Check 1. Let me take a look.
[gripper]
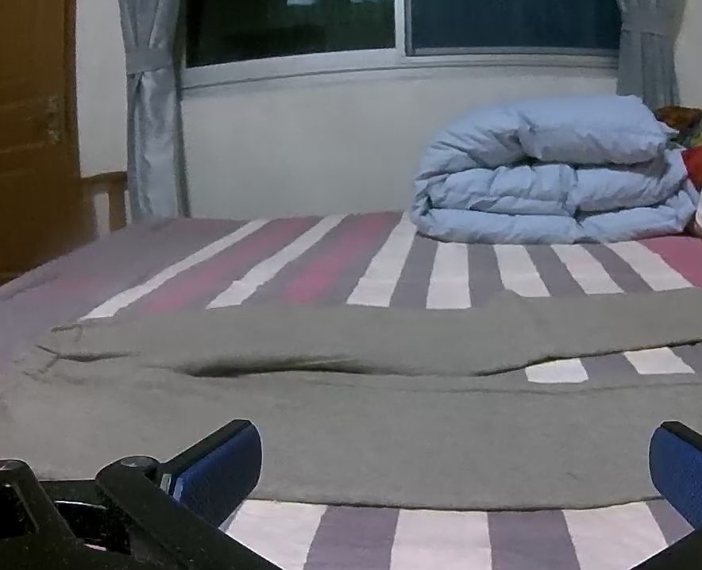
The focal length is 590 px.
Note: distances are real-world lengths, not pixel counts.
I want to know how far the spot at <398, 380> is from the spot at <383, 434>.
0.087 meters
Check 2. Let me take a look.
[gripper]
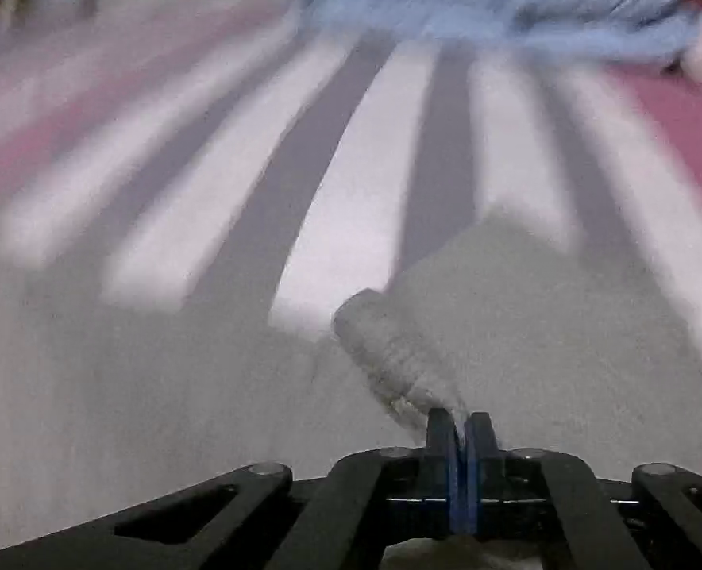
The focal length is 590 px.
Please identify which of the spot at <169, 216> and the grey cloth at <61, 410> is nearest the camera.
the grey cloth at <61, 410>
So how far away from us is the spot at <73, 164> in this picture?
0.377 meters
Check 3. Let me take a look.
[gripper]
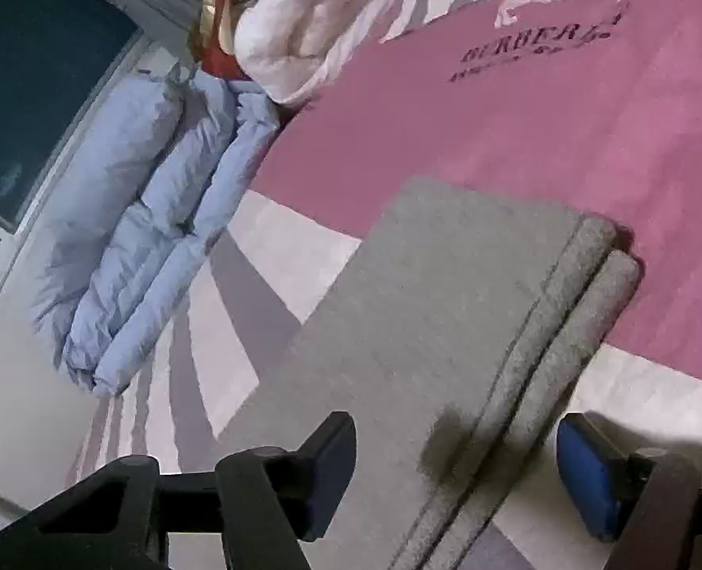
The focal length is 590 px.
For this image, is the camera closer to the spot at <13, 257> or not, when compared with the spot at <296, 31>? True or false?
false
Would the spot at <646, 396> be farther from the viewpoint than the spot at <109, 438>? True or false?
false
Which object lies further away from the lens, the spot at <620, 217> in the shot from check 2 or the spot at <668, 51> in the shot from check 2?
the spot at <668, 51> in the shot from check 2
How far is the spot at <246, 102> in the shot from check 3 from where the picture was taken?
0.874 meters
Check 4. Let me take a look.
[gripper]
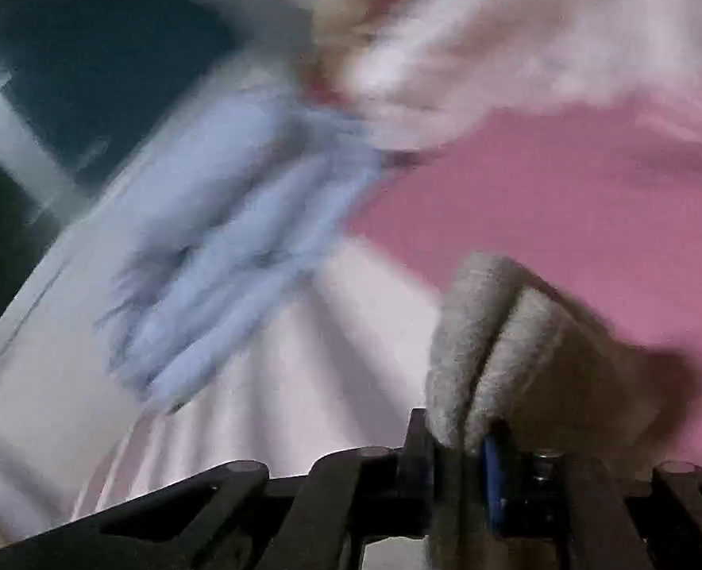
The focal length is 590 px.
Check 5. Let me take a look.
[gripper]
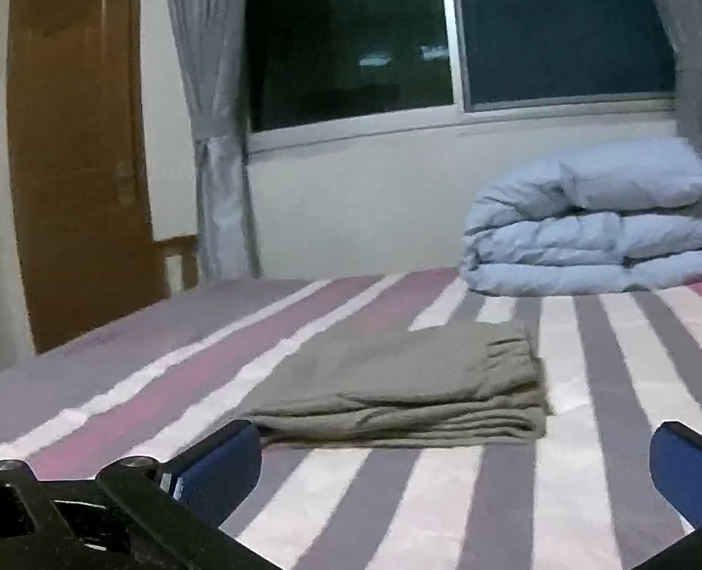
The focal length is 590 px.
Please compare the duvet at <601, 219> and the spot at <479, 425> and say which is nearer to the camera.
the spot at <479, 425>
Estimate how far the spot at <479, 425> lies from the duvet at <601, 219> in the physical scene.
0.662 meters
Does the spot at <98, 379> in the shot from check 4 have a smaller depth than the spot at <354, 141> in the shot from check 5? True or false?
true
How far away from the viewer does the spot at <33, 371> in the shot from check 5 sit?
0.962 meters
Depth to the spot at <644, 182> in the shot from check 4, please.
0.317 meters
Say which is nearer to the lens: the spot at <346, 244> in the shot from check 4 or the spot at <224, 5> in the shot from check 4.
the spot at <346, 244> in the shot from check 4
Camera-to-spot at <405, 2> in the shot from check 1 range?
1.892 meters
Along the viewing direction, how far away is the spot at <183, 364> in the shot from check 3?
0.571 meters
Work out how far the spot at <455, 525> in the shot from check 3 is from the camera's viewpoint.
0.158 meters
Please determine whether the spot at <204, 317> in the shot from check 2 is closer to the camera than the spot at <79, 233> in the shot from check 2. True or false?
true
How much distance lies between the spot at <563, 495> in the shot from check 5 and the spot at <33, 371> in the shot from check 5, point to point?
0.929 meters
